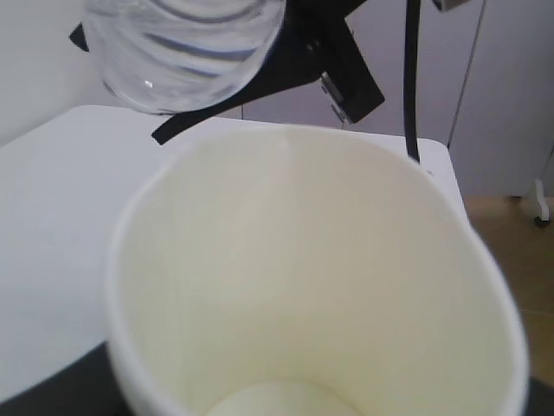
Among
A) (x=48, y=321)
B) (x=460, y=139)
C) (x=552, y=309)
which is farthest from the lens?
(x=460, y=139)

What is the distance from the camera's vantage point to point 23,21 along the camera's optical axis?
54.8cm

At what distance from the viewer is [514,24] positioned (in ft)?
4.069

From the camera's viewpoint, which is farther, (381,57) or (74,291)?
(381,57)

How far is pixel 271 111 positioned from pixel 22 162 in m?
1.027

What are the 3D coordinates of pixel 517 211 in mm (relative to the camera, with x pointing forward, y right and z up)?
(1598, 892, -63)

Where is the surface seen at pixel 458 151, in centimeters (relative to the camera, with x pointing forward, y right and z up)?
(147.8, 62.5, 14.7)

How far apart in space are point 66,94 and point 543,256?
4.761 ft

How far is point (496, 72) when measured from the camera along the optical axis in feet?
4.323

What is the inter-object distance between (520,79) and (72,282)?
140.3cm

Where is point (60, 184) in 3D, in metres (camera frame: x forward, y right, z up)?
(0.487, -0.246, 0.011)

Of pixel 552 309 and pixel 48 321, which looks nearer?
pixel 48 321

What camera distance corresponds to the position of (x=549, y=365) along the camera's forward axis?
1.074 metres

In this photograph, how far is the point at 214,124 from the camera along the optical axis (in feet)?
2.104

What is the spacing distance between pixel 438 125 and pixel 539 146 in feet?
1.154

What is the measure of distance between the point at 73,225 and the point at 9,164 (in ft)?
0.580

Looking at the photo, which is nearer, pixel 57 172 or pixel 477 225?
pixel 57 172

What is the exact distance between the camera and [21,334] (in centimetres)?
30.8

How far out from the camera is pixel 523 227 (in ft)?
4.988

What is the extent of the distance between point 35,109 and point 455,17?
3.760ft

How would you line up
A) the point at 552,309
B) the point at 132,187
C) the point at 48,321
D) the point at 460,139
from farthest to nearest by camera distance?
the point at 460,139 > the point at 552,309 > the point at 132,187 > the point at 48,321

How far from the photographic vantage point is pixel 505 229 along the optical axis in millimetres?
1504

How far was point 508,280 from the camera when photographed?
50.94 inches
